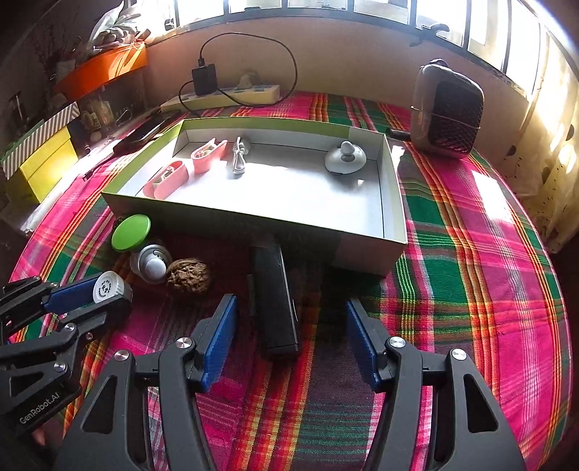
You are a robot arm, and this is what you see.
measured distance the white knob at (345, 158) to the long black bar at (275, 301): 15 centimetres
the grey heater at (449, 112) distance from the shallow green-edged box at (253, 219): 28 centimetres
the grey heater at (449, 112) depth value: 19 centimetres
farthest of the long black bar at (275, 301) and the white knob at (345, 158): The white knob
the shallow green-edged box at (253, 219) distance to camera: 12 centimetres
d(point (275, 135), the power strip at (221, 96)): 24 centimetres
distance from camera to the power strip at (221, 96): 35 centimetres
